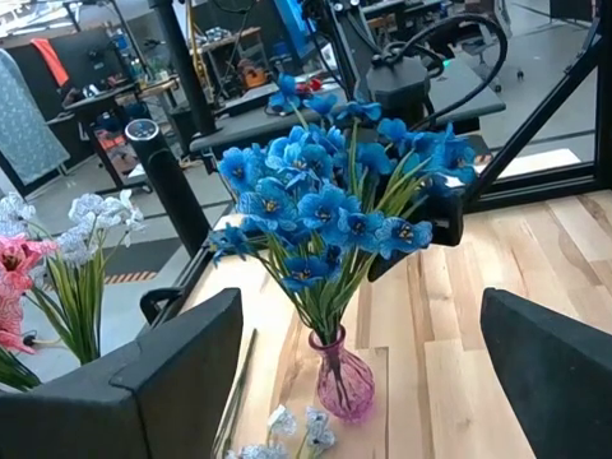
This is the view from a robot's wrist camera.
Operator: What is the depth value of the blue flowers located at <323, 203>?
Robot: Approx. 246 mm
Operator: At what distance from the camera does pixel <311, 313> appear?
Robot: Approx. 343 mm
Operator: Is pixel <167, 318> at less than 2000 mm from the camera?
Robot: Yes
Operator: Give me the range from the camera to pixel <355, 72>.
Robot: Approx. 541 mm
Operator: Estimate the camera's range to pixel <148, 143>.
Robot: Approx. 1599 mm
